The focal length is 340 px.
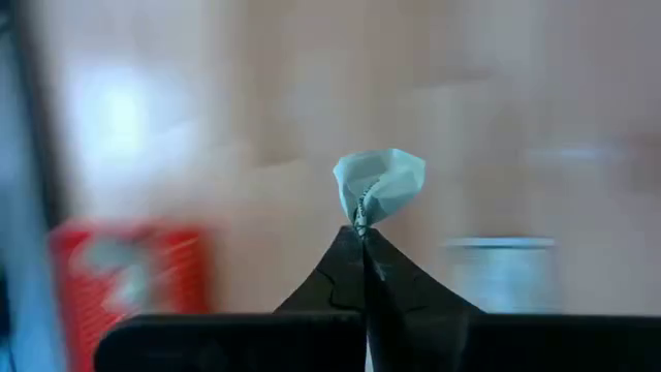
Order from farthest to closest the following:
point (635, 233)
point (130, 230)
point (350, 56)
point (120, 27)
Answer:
point (120, 27)
point (130, 230)
point (350, 56)
point (635, 233)

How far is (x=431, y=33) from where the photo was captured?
19.5 centimetres

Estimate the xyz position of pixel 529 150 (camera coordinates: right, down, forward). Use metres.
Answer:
(0.106, -0.021, 0.180)

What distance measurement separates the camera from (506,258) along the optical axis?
0.187 meters

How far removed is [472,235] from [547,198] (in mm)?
44

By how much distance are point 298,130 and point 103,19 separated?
0.765 feet

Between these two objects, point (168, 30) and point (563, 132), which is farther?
point (168, 30)

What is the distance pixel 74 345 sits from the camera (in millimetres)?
276

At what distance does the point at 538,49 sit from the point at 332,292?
0.590 feet

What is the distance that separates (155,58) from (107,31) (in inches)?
2.68

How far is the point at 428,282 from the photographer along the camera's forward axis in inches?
2.78

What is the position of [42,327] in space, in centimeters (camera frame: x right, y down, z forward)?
(-33.1, 15.8, 37.8)

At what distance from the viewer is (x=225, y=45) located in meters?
0.254

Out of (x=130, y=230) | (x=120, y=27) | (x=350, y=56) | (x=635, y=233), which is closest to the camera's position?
(x=635, y=233)

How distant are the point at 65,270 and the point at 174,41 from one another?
8.22 inches

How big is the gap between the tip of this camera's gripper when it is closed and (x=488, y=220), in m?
0.113

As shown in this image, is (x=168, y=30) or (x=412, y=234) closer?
(x=412, y=234)

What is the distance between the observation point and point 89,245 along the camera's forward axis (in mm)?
262

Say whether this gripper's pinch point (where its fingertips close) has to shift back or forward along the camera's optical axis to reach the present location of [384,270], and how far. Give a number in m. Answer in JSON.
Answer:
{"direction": "back", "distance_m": 0.032}

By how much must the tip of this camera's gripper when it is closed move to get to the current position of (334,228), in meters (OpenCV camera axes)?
(-0.009, 0.008, 0.121)

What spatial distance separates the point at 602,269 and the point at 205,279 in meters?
0.261

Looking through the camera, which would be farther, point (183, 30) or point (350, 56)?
point (183, 30)

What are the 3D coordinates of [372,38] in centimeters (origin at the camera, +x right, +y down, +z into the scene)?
(2.5, -9.4, 20.9)

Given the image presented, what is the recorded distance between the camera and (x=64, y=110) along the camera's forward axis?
34.1cm

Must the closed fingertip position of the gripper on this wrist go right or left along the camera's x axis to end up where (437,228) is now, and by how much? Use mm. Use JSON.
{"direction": "right", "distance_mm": 53}

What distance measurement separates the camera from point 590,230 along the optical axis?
6.76 inches

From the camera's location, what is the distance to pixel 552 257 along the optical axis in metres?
0.179
